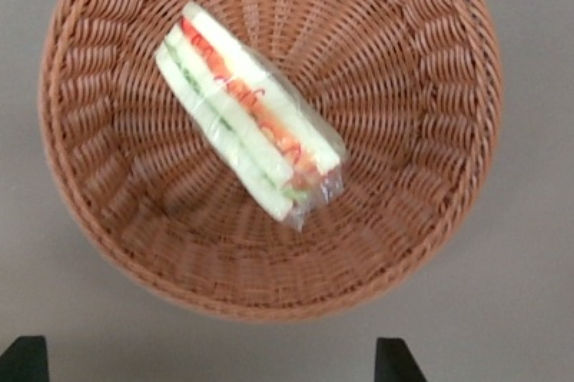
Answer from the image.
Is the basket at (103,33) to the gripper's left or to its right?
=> left
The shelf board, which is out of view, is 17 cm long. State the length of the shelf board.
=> 17 cm
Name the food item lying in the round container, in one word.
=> Sandwich
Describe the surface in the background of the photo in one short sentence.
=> It is a plain, smooth grey surface.
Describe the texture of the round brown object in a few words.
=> Woven, wicker-like texture
